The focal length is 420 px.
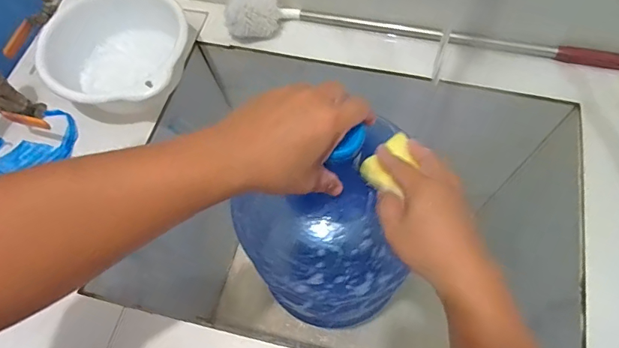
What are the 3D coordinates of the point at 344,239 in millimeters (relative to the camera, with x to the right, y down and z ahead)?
(38, 70, 441)

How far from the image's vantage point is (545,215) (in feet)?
2.006

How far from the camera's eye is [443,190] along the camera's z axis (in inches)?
14.47

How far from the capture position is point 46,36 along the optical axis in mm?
609

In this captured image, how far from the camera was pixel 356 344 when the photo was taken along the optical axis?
849 millimetres

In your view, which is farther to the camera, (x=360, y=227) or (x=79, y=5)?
(x=79, y=5)

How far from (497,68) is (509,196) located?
26.7cm

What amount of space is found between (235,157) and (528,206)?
1.822ft

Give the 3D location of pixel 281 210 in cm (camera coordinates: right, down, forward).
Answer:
(-3.0, 4.1, 46.4)

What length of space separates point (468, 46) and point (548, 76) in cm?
12.2

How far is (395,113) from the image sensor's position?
69.7 cm

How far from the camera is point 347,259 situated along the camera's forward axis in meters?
0.439

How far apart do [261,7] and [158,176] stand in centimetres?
41.8

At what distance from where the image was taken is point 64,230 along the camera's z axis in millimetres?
255

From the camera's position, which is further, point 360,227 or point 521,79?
point 521,79

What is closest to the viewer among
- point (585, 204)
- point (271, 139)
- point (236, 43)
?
point (271, 139)

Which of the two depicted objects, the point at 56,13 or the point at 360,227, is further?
the point at 56,13

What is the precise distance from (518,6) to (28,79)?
0.755 m

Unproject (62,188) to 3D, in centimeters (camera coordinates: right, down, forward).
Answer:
(-15.0, 0.9, 25.9)

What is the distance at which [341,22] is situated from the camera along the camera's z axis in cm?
66.1

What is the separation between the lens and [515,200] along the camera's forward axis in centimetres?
72.8

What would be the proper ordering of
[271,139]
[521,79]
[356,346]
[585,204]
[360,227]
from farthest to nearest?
[356,346], [521,79], [585,204], [360,227], [271,139]

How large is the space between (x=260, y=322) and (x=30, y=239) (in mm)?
676
